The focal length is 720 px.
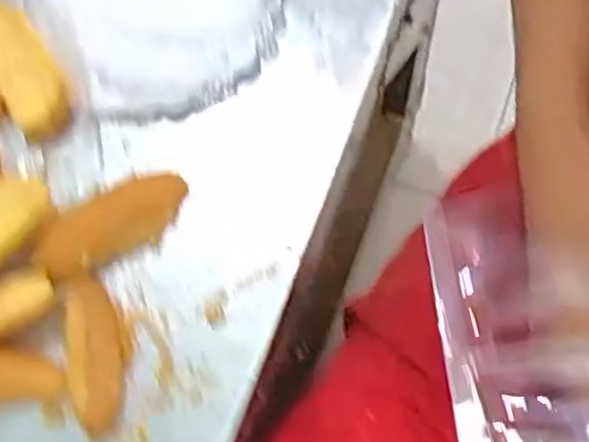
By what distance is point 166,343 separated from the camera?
1.319 ft

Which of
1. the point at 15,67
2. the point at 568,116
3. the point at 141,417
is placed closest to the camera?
the point at 568,116

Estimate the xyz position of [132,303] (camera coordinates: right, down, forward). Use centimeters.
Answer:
(-9.2, 4.6, 40.8)

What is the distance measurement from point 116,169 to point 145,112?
0.039 m

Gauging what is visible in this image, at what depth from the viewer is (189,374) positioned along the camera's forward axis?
1.296 feet

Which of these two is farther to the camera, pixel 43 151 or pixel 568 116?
pixel 43 151

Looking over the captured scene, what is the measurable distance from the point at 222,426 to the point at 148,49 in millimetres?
227

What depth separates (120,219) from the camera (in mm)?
412

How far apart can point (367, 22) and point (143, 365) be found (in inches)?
9.99

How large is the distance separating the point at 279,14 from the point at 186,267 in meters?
0.167

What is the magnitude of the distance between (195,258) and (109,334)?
64 mm

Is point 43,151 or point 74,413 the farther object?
point 43,151

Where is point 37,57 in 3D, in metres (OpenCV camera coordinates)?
(-0.155, -0.098, 0.433)

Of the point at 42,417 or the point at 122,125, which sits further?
the point at 122,125

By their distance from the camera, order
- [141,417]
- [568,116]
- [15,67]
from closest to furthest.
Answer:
1. [568,116]
2. [141,417]
3. [15,67]

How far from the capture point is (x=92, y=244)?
0.408 m

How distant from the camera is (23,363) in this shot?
393mm

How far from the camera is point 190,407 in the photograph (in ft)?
1.274

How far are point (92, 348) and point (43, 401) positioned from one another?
38 millimetres

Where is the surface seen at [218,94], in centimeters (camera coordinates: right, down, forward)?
(-4.6, -7.7, 44.2)

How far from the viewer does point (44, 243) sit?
15.89 inches

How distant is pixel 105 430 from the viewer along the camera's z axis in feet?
1.265

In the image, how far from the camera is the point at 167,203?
0.419m
